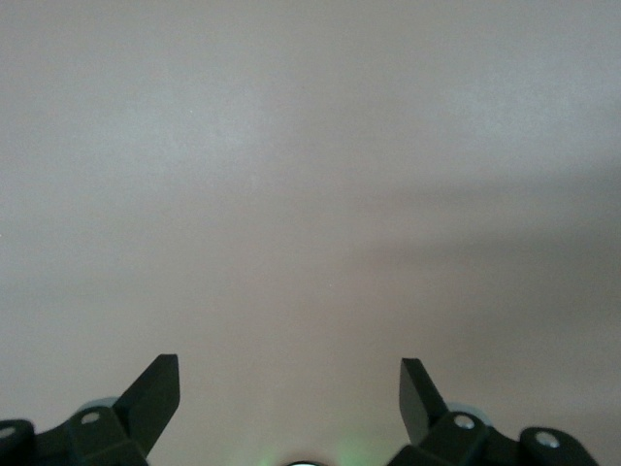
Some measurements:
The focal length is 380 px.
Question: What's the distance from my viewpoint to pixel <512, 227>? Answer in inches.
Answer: roughly 22.9 in

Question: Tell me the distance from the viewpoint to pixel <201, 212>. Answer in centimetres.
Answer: roughly 59.1 cm

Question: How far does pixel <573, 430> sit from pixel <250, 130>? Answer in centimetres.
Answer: roughly 74.4 cm

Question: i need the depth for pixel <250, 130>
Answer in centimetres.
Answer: roughly 56.4 cm

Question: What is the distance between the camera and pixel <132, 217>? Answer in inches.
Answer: roughly 23.5 in

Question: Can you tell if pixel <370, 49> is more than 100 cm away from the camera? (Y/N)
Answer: N

